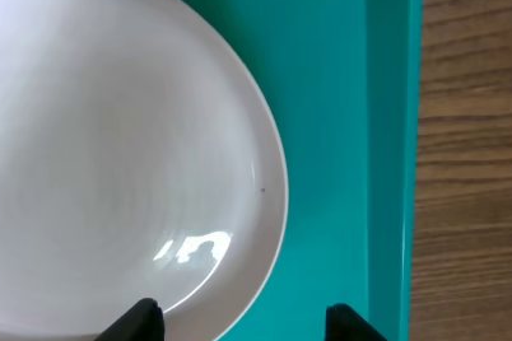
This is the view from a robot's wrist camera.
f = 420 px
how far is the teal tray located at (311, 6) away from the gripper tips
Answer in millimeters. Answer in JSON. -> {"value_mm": 121}
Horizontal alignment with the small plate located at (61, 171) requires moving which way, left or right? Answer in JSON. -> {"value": "left"}
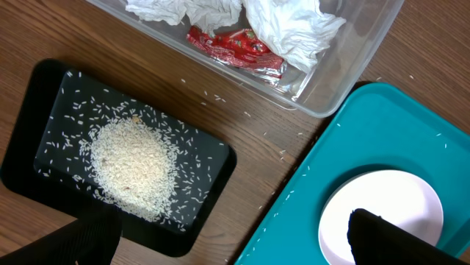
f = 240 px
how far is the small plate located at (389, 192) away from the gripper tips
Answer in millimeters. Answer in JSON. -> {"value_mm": 361}
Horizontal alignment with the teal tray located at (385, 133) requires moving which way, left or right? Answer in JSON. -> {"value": "right"}
